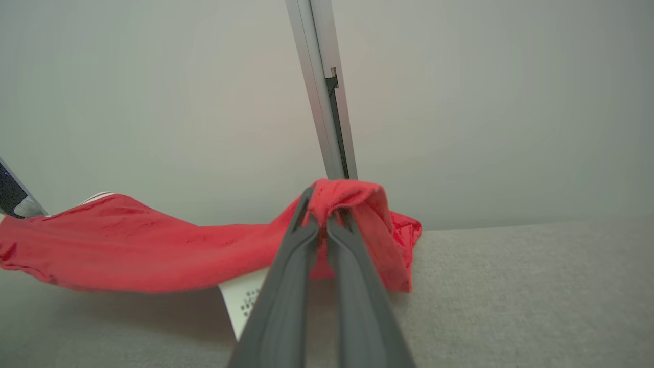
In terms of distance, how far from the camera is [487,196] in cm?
48.8

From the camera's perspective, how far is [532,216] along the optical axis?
492mm

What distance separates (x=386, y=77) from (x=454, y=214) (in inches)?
12.66

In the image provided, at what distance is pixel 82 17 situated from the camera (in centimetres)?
43.4

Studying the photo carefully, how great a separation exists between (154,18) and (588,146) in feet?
2.558

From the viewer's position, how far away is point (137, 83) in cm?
48.6

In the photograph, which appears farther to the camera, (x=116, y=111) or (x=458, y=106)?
(x=116, y=111)

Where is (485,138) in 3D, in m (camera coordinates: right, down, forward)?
(0.281, -0.075, 0.430)

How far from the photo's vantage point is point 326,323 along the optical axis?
18.4 cm

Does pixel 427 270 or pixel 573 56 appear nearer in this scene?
pixel 427 270

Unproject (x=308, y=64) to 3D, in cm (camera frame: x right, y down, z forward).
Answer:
(-2.8, -19.8, 41.9)

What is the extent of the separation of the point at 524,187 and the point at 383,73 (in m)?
0.347

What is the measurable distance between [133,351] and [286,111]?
1.288 feet

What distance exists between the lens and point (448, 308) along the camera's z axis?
17.8 centimetres

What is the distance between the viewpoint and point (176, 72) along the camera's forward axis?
18.18 inches

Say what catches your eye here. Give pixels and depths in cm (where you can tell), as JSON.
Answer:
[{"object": "grey metal post", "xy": [322, 102], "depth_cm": 45.2}, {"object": "white printed label", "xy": [240, 301]}]

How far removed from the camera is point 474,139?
434 millimetres

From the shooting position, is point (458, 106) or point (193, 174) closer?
point (458, 106)
